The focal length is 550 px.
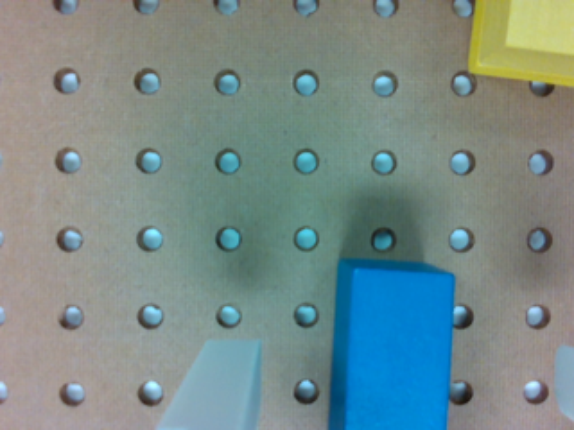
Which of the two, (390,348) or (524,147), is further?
(524,147)

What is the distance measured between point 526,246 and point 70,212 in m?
0.147

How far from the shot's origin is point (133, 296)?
0.178 meters

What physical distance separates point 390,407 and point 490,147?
3.46 inches

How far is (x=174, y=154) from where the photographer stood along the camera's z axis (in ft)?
0.581

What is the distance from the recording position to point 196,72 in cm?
17.7

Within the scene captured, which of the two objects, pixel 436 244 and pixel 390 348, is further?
pixel 436 244

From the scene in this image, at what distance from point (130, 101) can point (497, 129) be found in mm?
118

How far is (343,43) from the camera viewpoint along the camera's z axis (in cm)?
17.7

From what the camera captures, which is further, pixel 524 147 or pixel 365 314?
pixel 524 147

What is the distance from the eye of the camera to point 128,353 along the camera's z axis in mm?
179

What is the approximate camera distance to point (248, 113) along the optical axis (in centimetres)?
17.7

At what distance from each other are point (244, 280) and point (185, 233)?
0.024 metres

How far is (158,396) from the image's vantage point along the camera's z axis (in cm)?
18.1

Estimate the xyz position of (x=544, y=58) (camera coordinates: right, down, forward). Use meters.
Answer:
(0.071, -0.043, 0.154)

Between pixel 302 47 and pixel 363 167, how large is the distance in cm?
4.3

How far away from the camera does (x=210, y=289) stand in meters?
0.179

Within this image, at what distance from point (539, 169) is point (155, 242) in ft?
0.420

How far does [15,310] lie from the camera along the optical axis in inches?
7.00

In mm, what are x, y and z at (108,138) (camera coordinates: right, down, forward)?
(-57, -24, 177)

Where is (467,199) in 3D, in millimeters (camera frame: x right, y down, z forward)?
(58, -5, 180)
